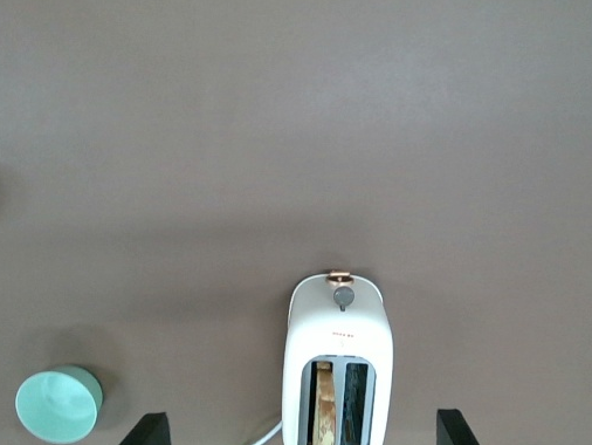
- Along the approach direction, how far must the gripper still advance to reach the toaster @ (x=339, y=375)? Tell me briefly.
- It's 361 millimeters.
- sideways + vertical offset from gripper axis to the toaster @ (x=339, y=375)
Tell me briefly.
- Move 21 millimeters to the right and 127 millimeters down.
